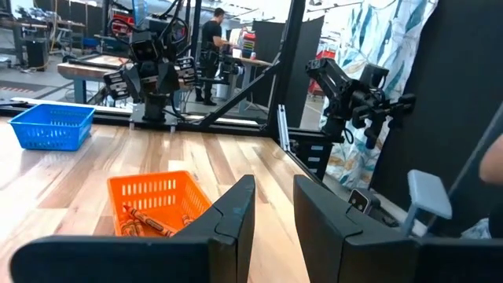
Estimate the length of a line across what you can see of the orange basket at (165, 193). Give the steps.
Physical size ~ 13.0 cm
Edge pixels: (113, 206), (207, 197)
Size in the image = sqrt((207 - 113)**2 + (206 - 197)**2) = 94 px
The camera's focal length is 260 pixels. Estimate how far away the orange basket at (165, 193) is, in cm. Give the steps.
Depth = focal length * physical size / size in the image = 260 * 13.0 / 94 = 36.0 cm
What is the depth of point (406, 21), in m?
1.944
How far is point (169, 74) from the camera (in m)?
0.508
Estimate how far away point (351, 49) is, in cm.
243.5
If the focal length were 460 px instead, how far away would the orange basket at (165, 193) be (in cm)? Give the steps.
Depth = focal length * physical size / size in the image = 460 * 13.0 / 94 = 63.6 cm
